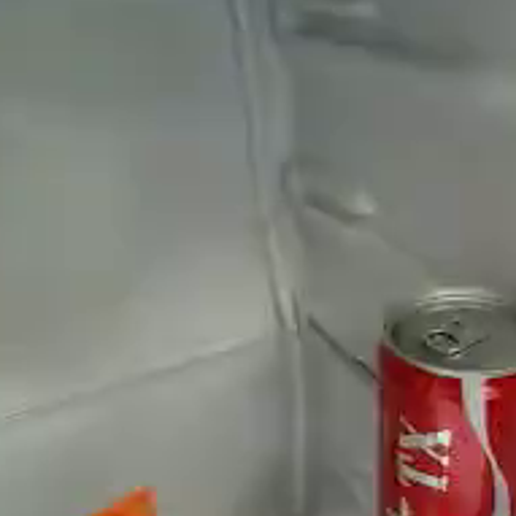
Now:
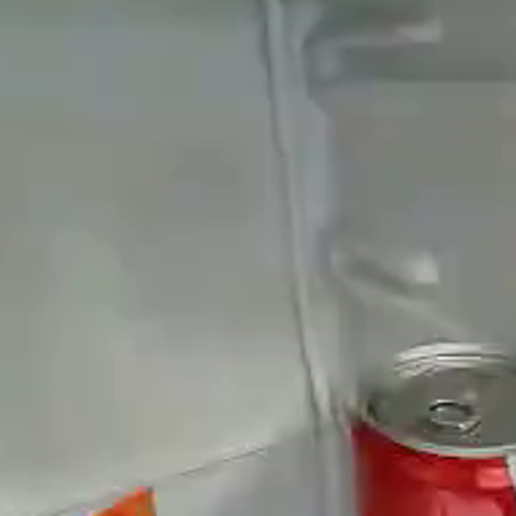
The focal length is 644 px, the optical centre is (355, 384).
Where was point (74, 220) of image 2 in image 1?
[72, 154]
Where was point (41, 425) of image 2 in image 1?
[52, 327]
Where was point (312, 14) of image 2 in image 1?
out of view
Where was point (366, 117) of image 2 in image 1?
[318, 70]
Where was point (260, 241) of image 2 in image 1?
[232, 172]
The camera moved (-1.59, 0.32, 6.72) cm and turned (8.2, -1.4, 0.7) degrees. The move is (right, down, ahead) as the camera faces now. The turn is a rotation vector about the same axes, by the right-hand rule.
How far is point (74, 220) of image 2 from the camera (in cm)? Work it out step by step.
Match in image 1: (72, 154)
Lens distortion: small
With the camera's turn undone = (72, 154) rotated by (-8.2, 1.4, -0.7) degrees = (99, 258)
Parallax in y = 258 - 220 = 38 px
Pixels from centre = 258 - 384 = -126 px
Depth = (focal length * move down - pixels from centre * move ahead) / parallax = (644 * 0.32 - (-126) * 6.72) / 38 = (206.08 - (-846.72)) / 38 = 1052.8 / 38 = 27.7 cm
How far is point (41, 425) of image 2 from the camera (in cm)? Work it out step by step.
Match in image 1: (52, 327)
Lens distortion: small
With the camera's turn undone = (52, 327) rotated by (-8.2, 1.4, -0.7) degrees = (71, 423)
Parallax in x = 71 - 41 = 30 px
Pixels from centre = 71 - 355 = -284 px
Depth = (focal length * move right - pixels from centre * move ahead) / parallax = (644 * (-1.59) - (-284) * 6.72) / 30 = (-1023.96 - (-1908.48)) / 30 = 884.52 / 30 = 29.5 cm
